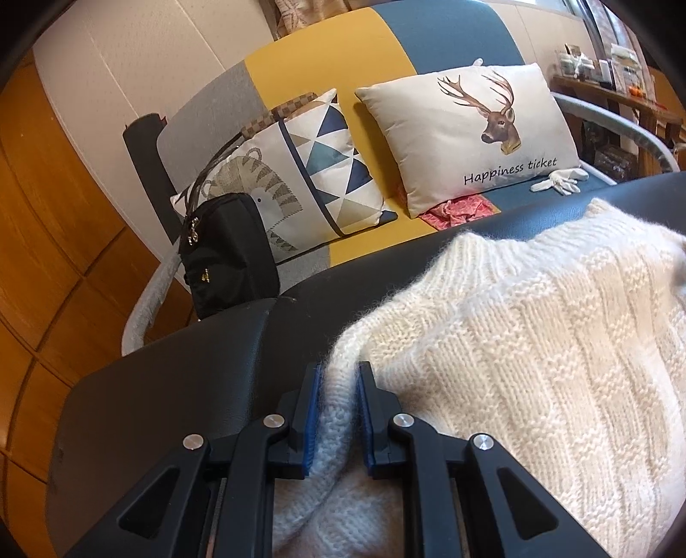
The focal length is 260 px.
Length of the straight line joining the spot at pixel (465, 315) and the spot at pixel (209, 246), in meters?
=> 0.527 m
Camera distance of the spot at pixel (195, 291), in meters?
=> 0.582 m
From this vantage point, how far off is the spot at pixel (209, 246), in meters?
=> 0.500 m
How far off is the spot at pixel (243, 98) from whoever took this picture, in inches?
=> 19.5 in
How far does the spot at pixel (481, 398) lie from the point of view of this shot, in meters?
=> 0.081 m
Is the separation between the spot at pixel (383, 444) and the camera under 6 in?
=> Yes
